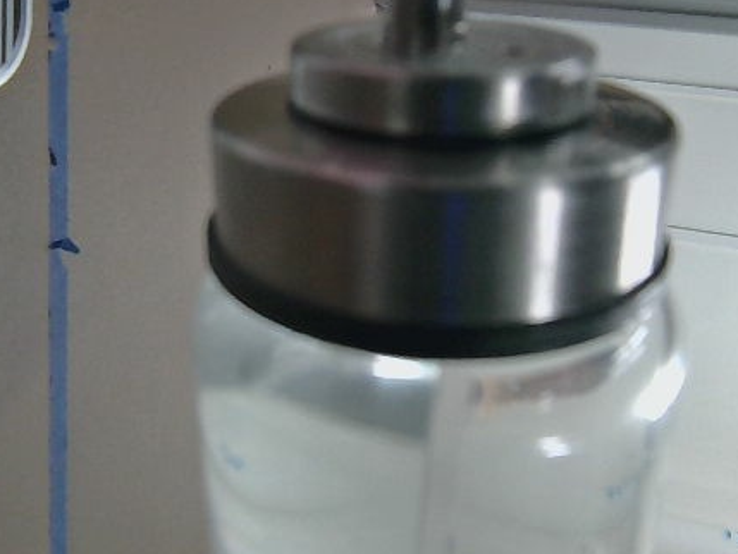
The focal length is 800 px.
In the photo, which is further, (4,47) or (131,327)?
(131,327)

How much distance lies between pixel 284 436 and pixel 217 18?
7.66 inches

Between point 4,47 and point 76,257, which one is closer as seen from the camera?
point 4,47

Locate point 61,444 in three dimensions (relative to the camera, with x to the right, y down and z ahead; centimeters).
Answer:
(-11.3, 6.2, 29.2)

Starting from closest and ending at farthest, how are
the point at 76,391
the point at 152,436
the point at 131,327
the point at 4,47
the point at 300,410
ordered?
the point at 4,47 → the point at 300,410 → the point at 76,391 → the point at 131,327 → the point at 152,436

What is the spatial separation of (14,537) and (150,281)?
0.11 m

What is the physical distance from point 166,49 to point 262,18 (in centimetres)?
10.2

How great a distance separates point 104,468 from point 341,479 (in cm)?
12.0

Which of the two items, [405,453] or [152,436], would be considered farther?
[152,436]

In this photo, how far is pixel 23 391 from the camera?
0.26 meters

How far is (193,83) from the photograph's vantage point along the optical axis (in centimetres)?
34.3

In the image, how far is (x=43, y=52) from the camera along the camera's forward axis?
24.2cm

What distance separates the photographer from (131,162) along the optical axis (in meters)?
0.30

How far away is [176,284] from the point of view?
361 millimetres

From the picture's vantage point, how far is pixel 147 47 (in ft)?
0.98

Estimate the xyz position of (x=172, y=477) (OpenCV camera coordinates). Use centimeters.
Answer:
(-9.7, 9.8, 39.4)

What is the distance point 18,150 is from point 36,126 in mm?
12

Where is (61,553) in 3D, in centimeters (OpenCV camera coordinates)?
(-11.8, 10.6, 30.6)

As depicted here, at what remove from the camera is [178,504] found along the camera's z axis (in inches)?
16.02

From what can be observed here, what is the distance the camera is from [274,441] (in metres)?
0.27

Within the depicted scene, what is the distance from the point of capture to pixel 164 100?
0.32 m

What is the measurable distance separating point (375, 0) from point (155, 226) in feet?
1.07

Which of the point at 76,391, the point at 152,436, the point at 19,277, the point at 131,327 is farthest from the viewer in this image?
the point at 152,436
